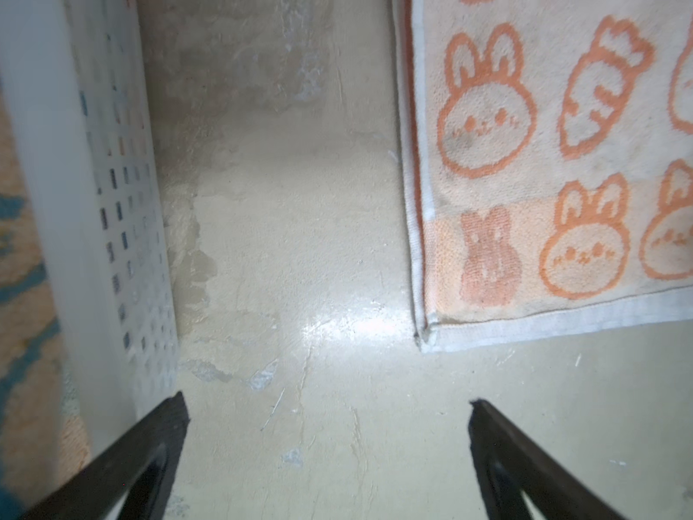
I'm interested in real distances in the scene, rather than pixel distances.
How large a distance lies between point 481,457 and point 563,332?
0.154m

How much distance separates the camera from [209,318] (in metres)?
0.183

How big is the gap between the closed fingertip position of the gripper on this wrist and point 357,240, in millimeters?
101

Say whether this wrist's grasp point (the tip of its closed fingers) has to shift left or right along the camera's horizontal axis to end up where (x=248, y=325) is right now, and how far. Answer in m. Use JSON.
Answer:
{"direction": "left", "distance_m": 0.057}

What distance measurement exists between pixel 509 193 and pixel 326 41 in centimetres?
12.7

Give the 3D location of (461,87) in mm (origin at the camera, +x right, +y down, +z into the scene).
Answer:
(60, -85, 155)

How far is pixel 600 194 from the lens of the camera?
179mm

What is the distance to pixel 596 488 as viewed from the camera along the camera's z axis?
253 mm

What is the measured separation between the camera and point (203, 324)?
18.4cm

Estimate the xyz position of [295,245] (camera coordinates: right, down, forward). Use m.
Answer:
(-0.032, -0.008, 0.174)

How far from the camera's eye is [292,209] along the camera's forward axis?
0.548ft

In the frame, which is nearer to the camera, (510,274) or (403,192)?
(403,192)

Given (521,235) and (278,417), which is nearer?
(521,235)

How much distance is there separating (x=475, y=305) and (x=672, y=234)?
4.80 inches

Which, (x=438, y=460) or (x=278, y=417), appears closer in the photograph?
(x=278, y=417)

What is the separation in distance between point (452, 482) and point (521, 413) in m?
0.076

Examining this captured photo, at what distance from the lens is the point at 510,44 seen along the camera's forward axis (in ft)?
0.495

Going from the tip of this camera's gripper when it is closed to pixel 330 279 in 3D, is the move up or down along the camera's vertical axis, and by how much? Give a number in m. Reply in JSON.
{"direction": "up", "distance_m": 0.037}

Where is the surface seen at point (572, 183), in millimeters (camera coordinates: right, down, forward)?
(129, -41, 176)

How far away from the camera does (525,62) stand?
0.154 metres

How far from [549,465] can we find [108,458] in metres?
0.102

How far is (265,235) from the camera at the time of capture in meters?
0.170

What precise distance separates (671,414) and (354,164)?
0.949ft

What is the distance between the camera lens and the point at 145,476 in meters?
0.079

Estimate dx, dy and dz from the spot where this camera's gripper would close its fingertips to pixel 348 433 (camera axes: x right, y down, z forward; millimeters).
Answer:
(8, 72, 125)

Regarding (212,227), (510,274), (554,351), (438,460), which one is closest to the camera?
(212,227)

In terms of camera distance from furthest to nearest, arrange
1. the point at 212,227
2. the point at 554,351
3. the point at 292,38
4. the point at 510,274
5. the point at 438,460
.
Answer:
the point at 438,460 > the point at 554,351 > the point at 510,274 > the point at 212,227 > the point at 292,38
